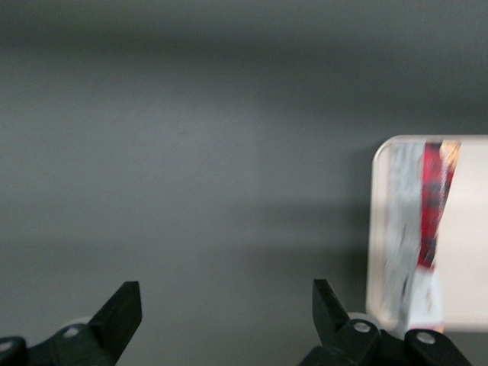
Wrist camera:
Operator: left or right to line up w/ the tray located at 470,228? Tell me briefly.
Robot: The answer is right.
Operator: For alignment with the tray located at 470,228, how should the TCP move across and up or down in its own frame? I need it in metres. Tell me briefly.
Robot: Go 0.325m to the right and 0.046m down.
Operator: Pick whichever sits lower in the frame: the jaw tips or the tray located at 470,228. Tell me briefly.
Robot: In the frame, the jaw tips appear lower than the tray located at 470,228.
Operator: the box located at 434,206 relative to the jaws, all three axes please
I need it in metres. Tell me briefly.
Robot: Go 0.223m to the right, 0.003m up and 0.166m forward.
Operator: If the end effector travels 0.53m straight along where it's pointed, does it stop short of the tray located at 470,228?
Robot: no
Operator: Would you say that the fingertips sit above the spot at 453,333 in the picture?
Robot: Yes.
